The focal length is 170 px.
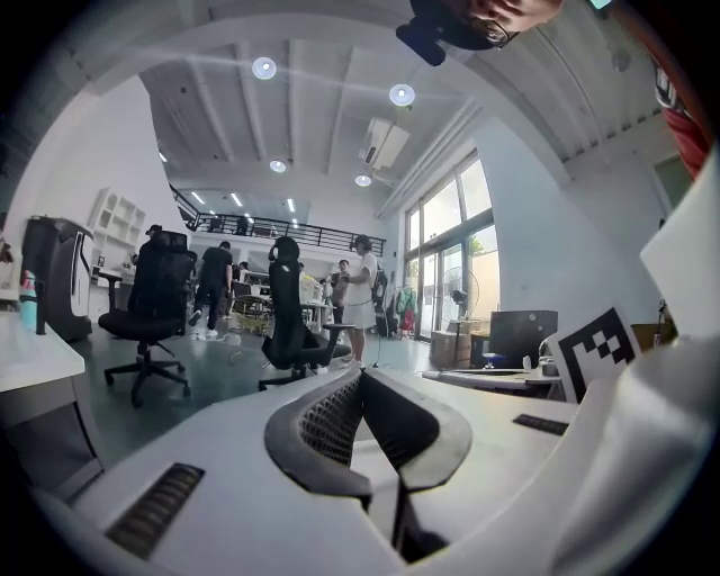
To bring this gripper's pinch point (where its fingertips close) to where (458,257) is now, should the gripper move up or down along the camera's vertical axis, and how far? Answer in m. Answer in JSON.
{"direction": "up", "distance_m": 0.698}

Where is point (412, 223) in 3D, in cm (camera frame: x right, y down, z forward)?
(195.8, -227.6, 596.5)

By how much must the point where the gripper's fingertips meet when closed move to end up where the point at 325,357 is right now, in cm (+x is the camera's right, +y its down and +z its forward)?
(-23.3, 43.2, 96.5)

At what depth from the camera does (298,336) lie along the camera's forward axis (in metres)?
0.991

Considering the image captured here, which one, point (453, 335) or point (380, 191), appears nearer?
point (453, 335)

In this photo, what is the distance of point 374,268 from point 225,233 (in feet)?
21.782

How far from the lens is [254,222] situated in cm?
634.0

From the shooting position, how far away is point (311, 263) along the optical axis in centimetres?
674.8

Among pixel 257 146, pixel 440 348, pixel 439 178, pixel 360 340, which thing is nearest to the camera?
pixel 360 340

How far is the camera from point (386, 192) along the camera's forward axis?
6925mm

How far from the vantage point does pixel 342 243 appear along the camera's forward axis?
6.835 m

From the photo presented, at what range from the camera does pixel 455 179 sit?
3.829 m

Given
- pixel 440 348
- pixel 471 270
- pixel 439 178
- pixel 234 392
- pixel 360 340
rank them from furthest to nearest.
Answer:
pixel 439 178 → pixel 471 270 → pixel 440 348 → pixel 360 340 → pixel 234 392

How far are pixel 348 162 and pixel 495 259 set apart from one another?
6107 millimetres

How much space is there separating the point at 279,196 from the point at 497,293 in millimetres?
7787

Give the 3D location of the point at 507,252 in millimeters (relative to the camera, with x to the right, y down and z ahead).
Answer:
(2321, -502, 2147)

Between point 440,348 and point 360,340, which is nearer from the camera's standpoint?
point 360,340

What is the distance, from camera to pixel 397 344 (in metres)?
3.789

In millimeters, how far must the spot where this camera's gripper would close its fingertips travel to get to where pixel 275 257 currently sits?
1165

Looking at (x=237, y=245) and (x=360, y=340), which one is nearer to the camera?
(x=360, y=340)

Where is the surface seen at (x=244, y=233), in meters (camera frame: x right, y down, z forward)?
(-4.748, -2.121, 6.129)

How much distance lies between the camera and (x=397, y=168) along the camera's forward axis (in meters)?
5.291

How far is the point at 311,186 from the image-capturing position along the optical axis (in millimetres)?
6519

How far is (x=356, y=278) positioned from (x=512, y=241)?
2472mm

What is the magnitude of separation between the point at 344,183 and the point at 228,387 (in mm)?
7842

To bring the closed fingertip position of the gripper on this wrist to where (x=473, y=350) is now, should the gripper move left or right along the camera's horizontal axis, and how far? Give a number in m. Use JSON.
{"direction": "right", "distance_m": 1.777}

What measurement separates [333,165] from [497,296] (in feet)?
23.210
